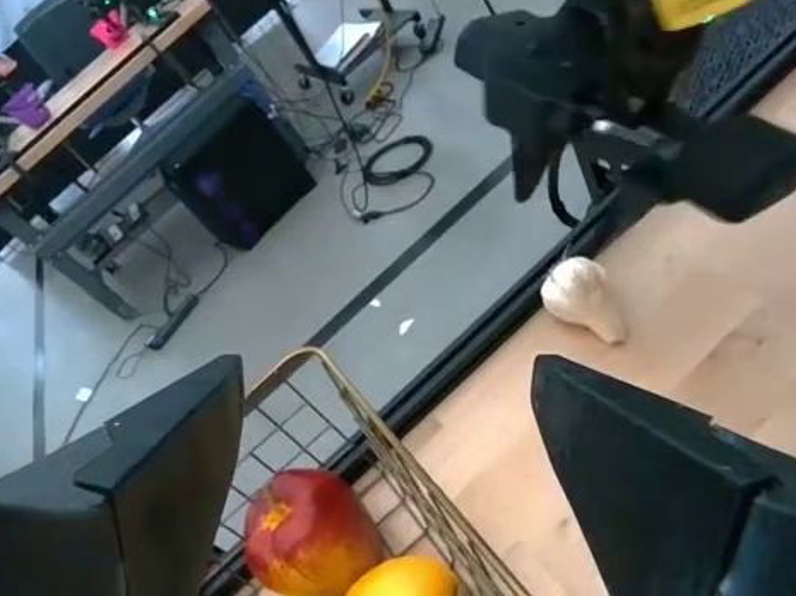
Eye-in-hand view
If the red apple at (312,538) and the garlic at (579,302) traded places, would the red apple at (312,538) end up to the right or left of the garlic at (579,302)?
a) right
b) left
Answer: a
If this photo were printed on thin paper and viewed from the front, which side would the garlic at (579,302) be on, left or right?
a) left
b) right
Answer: b
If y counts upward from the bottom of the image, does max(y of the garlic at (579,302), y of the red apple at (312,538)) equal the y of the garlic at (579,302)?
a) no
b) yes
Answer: b
